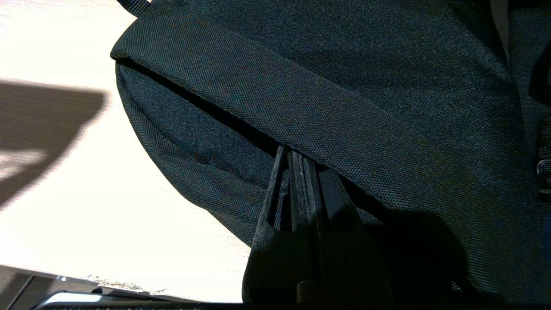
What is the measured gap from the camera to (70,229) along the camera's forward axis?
0.196 metres

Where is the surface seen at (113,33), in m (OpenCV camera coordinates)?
(-0.192, -0.144, 0.324)

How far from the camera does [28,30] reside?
12.50 inches

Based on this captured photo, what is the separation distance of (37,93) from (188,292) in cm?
24.7

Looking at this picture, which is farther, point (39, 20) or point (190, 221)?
point (39, 20)

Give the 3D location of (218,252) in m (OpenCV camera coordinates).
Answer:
(-0.041, 0.066, 0.191)

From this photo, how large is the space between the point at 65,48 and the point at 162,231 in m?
0.254

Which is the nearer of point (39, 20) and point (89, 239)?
point (89, 239)

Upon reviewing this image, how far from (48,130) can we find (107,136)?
5.5 cm

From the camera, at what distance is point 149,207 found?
0.681ft

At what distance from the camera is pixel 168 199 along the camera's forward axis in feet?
0.695

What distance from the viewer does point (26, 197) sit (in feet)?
0.685

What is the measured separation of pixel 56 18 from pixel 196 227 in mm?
329

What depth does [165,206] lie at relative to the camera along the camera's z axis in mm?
208

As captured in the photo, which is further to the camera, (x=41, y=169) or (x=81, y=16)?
(x=81, y=16)

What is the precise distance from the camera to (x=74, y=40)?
1.027 ft

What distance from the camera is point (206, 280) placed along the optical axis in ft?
0.597

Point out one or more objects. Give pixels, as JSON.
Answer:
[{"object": "dark fabric bag", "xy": [344, 107]}]
